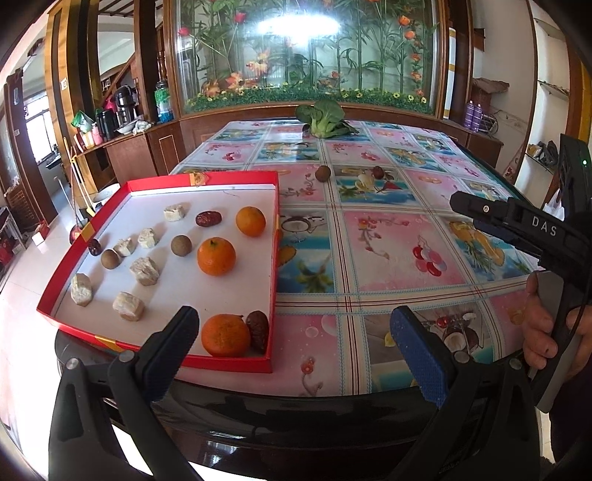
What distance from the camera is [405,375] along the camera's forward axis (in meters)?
0.128

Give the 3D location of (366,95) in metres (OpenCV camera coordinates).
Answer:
(0.464, -0.944, 1.173)

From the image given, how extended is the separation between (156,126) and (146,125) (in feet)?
0.228

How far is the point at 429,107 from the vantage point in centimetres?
115.3

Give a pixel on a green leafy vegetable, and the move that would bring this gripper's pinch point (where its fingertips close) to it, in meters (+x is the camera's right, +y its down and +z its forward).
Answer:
(326, 118), offset (0.079, -0.337, 0.358)

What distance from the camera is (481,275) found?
0.188 meters

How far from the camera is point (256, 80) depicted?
1.120 meters

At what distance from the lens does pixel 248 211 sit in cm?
22.8

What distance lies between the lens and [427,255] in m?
0.217

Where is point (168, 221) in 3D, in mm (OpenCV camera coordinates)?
(-157, -28, 255)

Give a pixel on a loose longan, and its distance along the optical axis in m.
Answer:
[322,173], 0.331 m

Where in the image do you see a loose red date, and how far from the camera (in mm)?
(377, 172), 344 mm

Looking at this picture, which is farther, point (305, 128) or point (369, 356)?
point (305, 128)

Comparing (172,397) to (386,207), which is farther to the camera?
(386,207)

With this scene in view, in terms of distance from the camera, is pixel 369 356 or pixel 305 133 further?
pixel 305 133

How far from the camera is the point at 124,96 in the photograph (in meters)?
1.073

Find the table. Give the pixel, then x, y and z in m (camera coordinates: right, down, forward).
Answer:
(389, 237), at (0.108, -0.007, 0.242)

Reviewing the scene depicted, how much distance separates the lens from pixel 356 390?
125mm

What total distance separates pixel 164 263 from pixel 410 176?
1.321 feet

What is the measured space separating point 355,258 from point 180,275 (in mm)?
170

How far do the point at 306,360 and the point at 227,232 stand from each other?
0.512 feet

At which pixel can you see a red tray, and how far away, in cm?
(275,237), 20.4 cm
